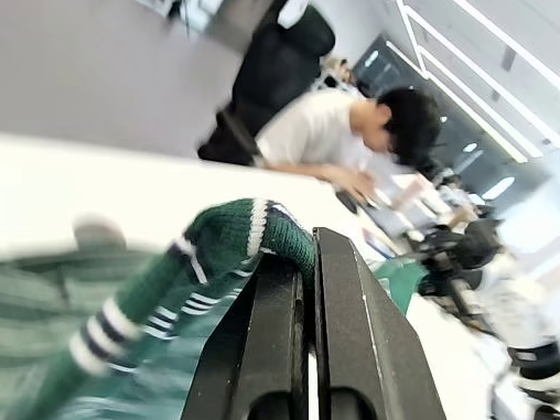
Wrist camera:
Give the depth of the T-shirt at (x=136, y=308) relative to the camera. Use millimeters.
It's 79 millimeters away.
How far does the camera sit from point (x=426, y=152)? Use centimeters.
Close to 96.9 centimeters.
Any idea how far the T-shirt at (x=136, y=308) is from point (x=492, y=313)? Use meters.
Around 0.483 meters, point to point.
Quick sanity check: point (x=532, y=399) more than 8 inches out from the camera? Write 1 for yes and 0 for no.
1
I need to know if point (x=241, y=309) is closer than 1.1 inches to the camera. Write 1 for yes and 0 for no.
0
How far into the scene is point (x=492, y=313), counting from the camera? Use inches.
It's roughly 17.0 inches from the lens.
